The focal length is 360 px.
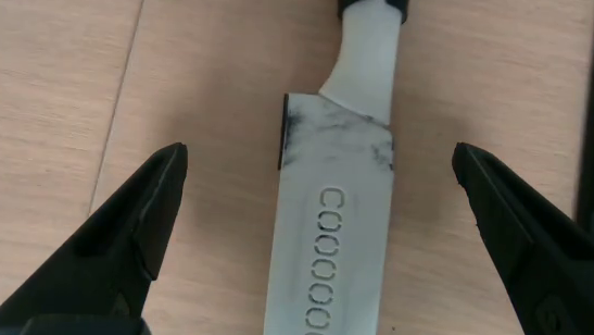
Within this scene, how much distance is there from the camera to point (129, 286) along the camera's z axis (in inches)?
3.13

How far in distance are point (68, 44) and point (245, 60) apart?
0.075 meters

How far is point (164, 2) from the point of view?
14.9cm

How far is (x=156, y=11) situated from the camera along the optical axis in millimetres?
149

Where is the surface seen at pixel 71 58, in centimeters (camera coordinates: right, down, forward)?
(-9.5, -4.6, 14.6)

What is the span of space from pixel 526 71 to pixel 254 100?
117 millimetres

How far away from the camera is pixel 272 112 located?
14.6 centimetres

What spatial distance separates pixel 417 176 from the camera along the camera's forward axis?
0.479 ft

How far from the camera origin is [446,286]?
0.144 meters

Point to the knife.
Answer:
(333, 226)

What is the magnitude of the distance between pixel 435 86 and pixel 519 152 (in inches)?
1.76

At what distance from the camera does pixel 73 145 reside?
14.3 centimetres

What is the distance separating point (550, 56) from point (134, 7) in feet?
0.589

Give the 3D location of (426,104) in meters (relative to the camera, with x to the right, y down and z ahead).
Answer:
(0.054, -0.026, 0.148)

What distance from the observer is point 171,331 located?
0.139 m
